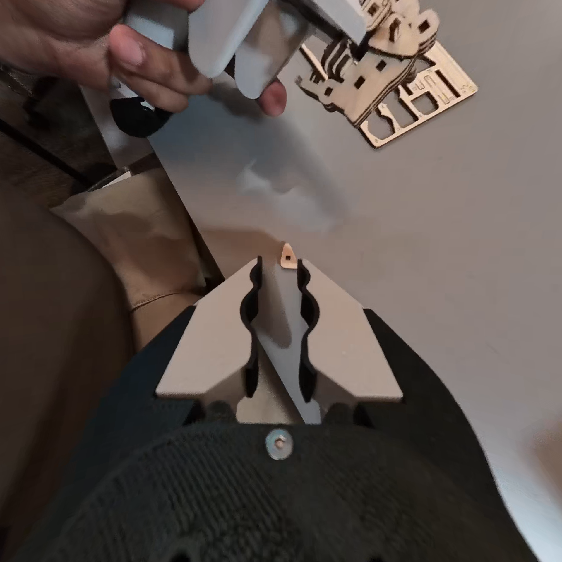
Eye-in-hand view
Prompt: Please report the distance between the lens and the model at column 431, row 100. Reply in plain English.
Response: About 17.8 cm from the camera.

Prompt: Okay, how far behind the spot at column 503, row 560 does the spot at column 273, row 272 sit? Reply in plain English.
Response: Around 12.7 cm, I think.

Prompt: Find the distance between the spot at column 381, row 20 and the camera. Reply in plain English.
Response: Approximately 8.9 cm.

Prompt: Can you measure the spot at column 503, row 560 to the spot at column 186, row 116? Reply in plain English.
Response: My estimate is 25.4 cm.

